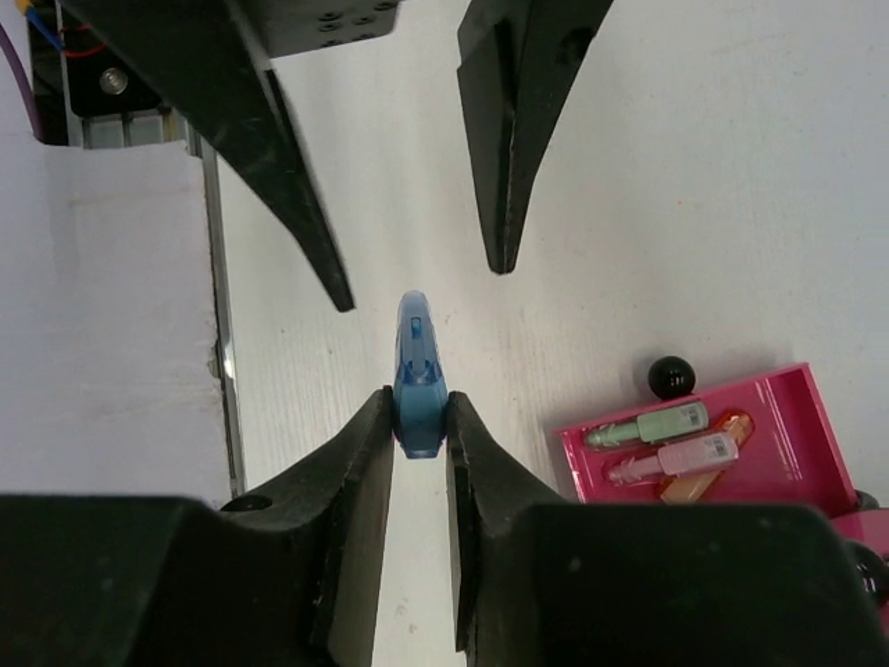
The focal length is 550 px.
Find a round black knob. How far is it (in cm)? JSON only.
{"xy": [671, 378], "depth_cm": 35.9}
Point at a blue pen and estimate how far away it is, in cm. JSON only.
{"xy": [421, 389], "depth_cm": 13.2}
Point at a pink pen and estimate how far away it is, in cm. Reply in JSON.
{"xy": [704, 452], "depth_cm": 35.4}
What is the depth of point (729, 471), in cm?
37.9
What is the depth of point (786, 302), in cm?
39.6
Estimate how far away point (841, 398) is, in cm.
39.2
